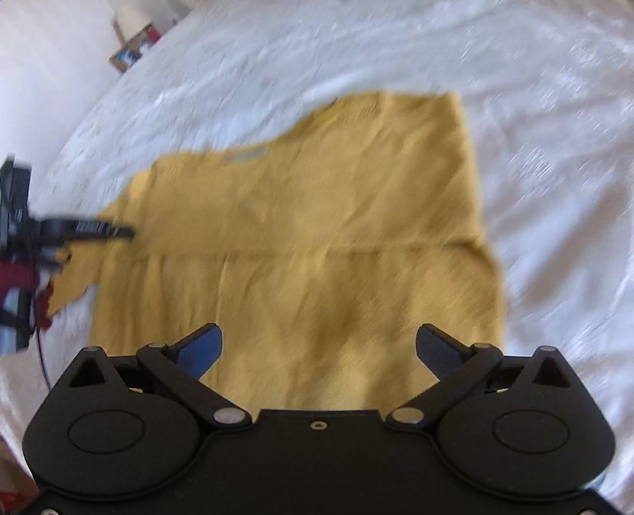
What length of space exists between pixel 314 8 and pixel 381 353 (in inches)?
27.67

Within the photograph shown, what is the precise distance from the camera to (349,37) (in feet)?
1.185

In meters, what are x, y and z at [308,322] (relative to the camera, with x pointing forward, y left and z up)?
(0.189, 0.005, -0.041)

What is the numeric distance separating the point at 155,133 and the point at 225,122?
0.565 ft

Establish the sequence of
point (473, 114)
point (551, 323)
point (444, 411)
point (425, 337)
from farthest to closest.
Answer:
1. point (473, 114)
2. point (551, 323)
3. point (425, 337)
4. point (444, 411)

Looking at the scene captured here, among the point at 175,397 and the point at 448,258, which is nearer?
the point at 175,397

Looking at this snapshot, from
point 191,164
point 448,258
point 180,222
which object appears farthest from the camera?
point 191,164

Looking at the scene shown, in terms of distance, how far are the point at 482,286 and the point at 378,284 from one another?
0.065 m

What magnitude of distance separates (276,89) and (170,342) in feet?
1.034

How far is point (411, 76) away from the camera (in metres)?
0.270

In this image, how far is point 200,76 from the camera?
48.5cm

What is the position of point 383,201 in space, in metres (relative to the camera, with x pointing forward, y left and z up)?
(0.211, -0.048, 0.040)

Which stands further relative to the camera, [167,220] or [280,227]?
[167,220]

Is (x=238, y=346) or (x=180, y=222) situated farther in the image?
(x=180, y=222)

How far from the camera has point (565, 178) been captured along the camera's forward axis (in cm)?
16.7

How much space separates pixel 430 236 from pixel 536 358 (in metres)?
0.124

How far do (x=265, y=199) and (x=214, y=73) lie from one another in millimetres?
392

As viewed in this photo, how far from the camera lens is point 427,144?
8.64 inches

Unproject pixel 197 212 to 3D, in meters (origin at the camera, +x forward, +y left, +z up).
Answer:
(0.277, 0.116, 0.044)

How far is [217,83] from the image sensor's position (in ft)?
1.405

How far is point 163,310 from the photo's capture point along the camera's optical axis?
23.9 cm

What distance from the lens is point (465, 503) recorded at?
0.105 feet

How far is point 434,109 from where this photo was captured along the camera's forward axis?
22.8 centimetres
